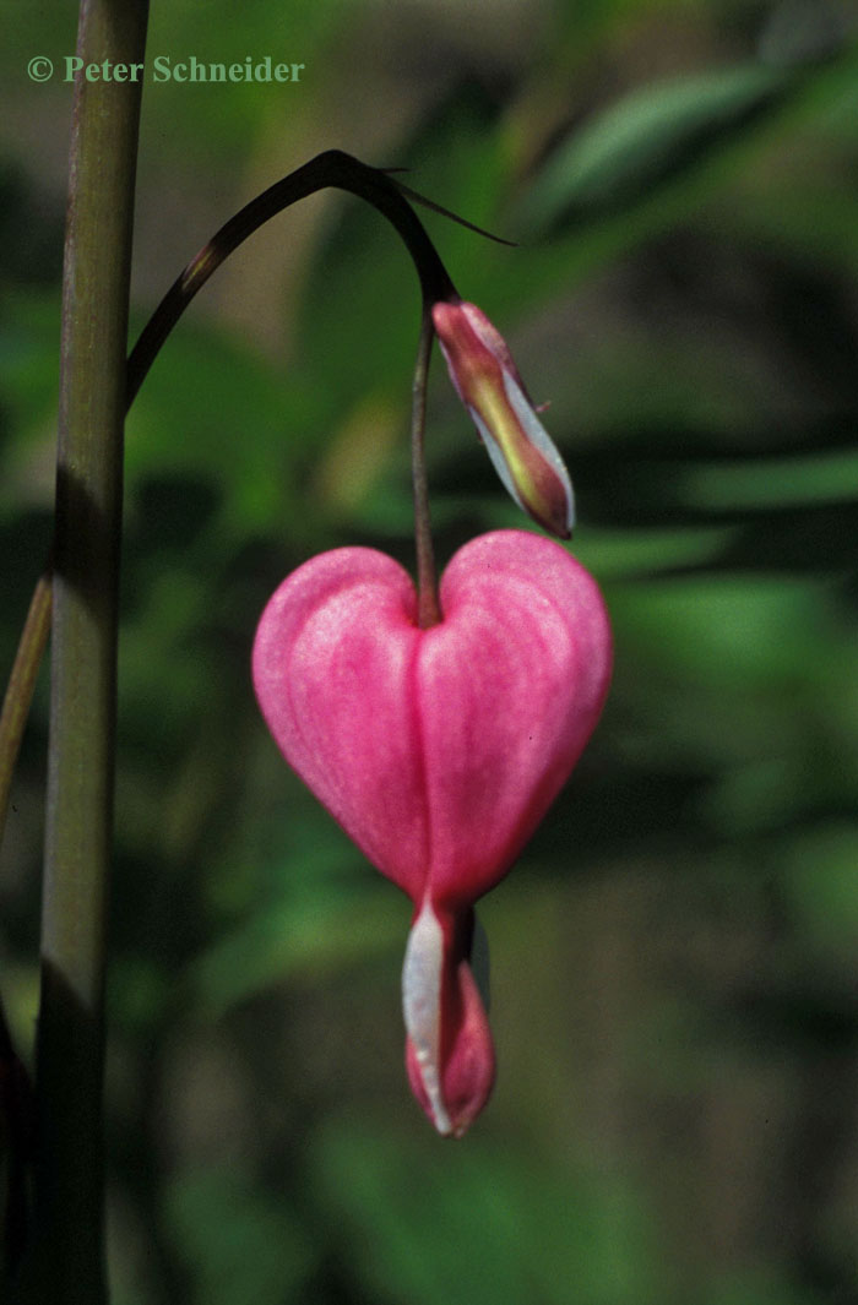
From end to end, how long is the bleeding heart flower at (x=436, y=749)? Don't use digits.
Three centimetres.

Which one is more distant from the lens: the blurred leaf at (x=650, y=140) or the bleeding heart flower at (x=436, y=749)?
The blurred leaf.

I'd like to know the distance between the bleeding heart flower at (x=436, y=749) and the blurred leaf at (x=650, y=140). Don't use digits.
Six centimetres.

